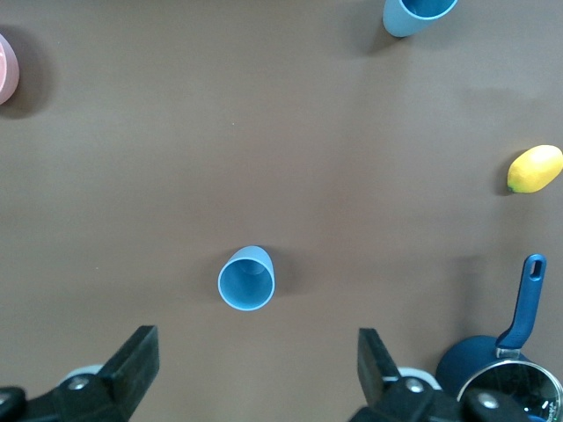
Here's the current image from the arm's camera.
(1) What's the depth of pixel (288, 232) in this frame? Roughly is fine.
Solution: Approx. 56 cm.
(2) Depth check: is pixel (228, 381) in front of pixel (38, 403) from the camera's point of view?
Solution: No.
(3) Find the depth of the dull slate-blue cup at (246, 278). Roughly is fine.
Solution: Approx. 55 cm.
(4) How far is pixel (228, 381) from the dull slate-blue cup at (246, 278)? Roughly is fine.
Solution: Approx. 21 cm.
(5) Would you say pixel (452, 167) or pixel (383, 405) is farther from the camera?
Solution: Pixel (452, 167).
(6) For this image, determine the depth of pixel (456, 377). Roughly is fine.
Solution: Approx. 54 cm.
